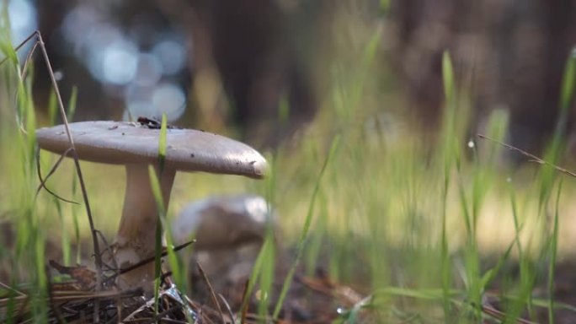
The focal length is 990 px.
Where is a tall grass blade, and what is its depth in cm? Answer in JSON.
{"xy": [304, 230], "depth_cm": 37.7}
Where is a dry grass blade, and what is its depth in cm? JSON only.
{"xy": [73, 152], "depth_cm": 35.6}
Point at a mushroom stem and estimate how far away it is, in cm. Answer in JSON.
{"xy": [140, 224], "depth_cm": 42.7}
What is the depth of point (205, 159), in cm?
37.1
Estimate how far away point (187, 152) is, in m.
0.369
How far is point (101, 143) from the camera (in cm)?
36.6
